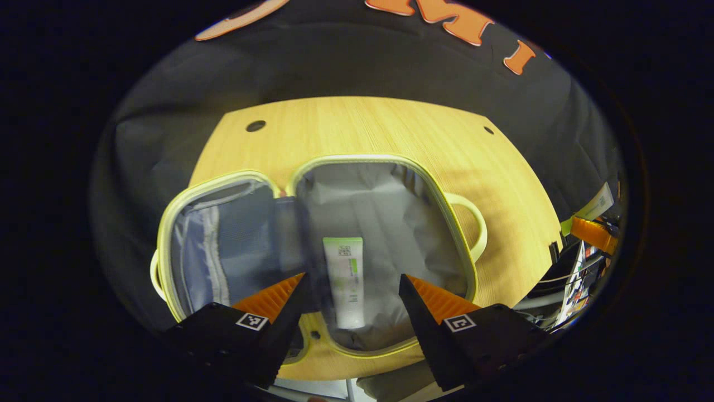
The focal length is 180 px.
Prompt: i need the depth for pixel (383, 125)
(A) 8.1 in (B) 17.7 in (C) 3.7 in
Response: B

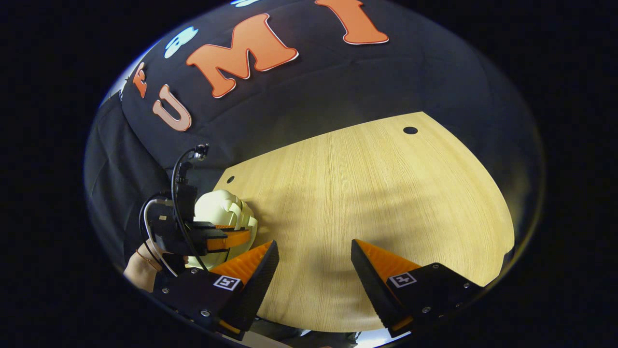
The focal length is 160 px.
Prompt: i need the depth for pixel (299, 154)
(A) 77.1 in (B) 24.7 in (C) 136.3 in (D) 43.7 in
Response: B

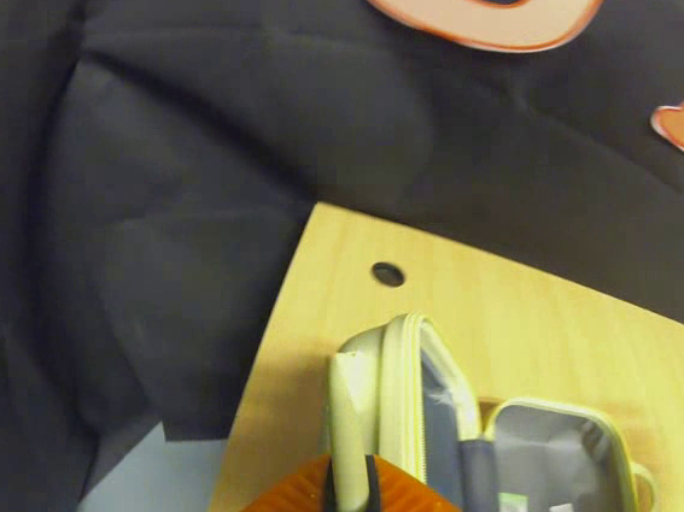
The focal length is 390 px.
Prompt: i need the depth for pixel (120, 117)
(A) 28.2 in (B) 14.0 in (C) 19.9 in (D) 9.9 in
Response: C

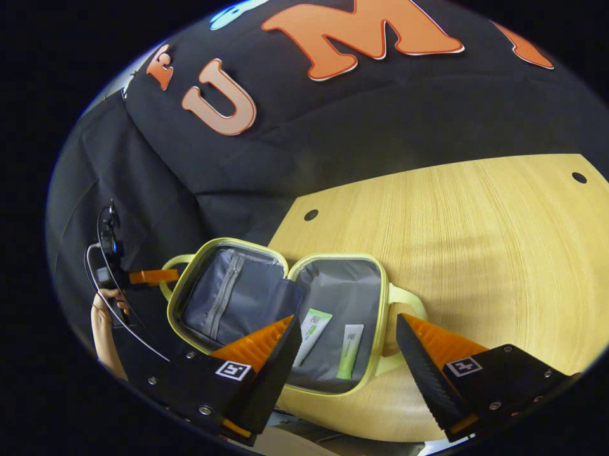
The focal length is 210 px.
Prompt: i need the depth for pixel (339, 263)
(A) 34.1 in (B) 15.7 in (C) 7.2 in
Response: B

